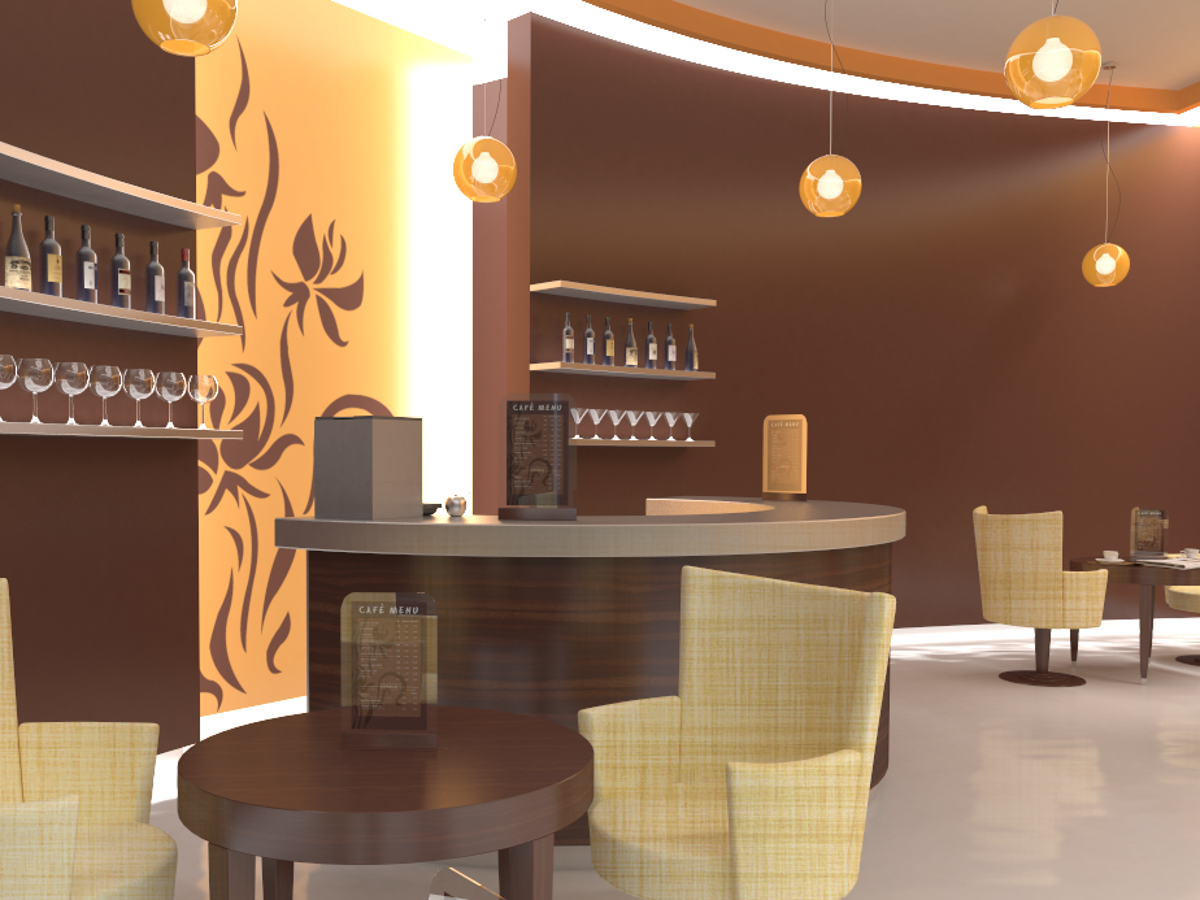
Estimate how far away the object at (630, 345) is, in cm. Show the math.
Endpoints: (631, 319), (631, 367)
True size ≈ 29.1 cm
Size in the image = 367 - 319 = 48 px
Focal length ≈ 1150 px
Depth = focal length × true size / size in the image = 1150 × 29.1 / 48 = 697.2 cm
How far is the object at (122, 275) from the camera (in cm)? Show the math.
Endpoints: (121, 233), (121, 307)
True size ≈ 27.4 cm
Size in the image = 307 - 233 = 74 px
Depth = focal length × true size / size in the image = 1150 × 27.4 / 74 = 425.8 cm
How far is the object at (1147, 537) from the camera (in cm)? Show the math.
Endpoints: (1149, 508), (1149, 558)
True size ≈ 30.6 cm
Size in the image = 558 - 508 = 50 px
Depth = focal length × true size / size in the image = 1150 × 30.6 / 50 = 703.8 cm
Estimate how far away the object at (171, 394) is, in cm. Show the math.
Endpoints: (172, 371), (172, 428)
True size ≈ 22.4 cm
Size in the image = 428 - 371 = 57 px
Depth = focal length × true size / size in the image = 1150 × 22.4 / 57 = 451.9 cm
